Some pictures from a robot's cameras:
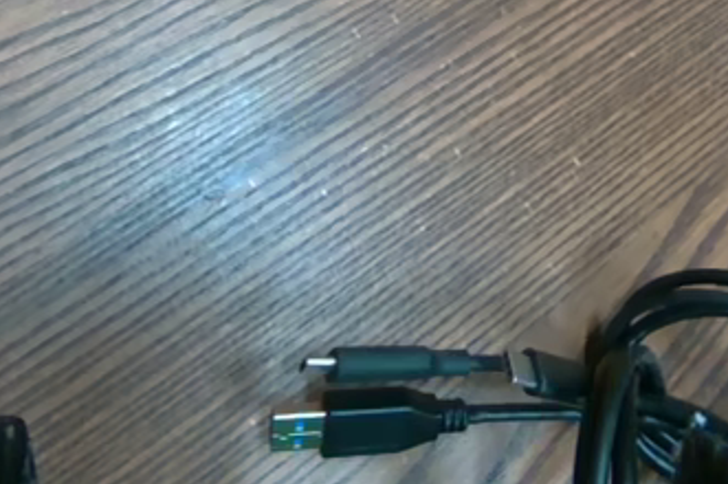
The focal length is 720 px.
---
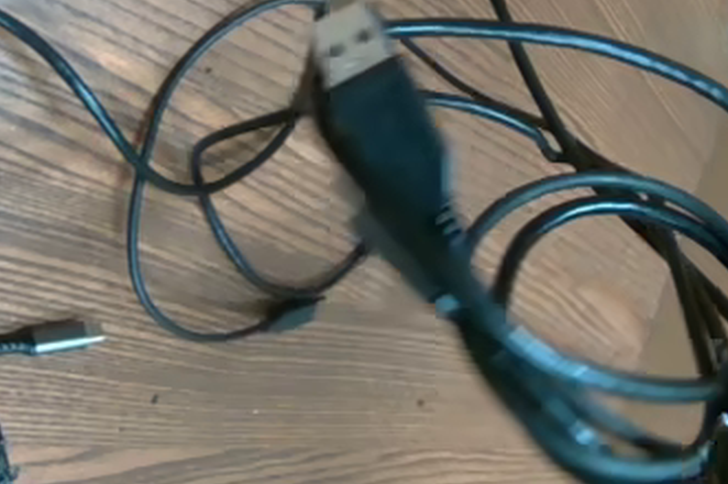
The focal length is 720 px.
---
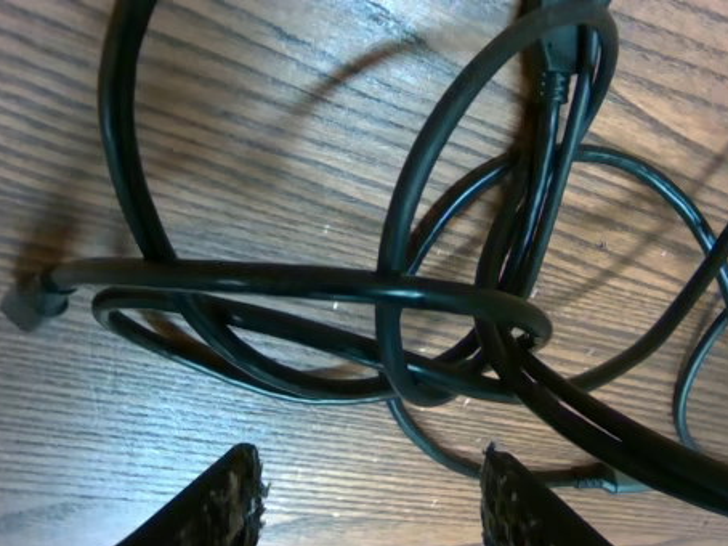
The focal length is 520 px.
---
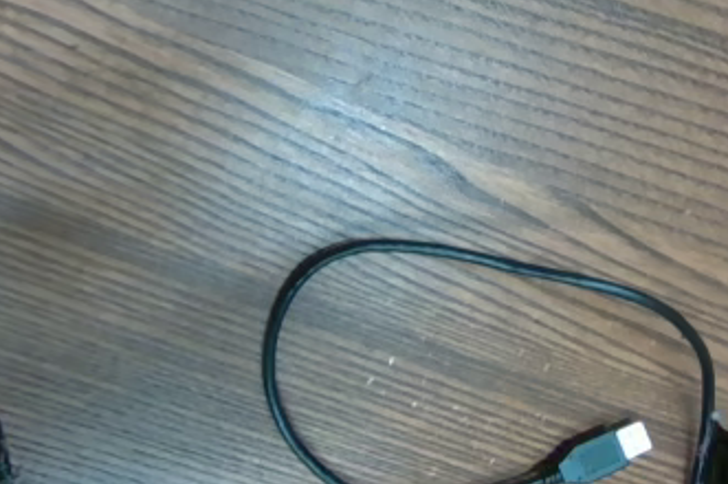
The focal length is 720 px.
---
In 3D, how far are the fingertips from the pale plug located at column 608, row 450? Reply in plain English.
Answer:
Distance from the fingertips to the pale plug located at column 608, row 450: 9.0 inches.
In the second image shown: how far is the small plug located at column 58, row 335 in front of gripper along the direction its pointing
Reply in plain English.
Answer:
Moving straight along its axis, the tool tip reaches the level of the small plug located at column 58, row 335 after 6.3 inches.
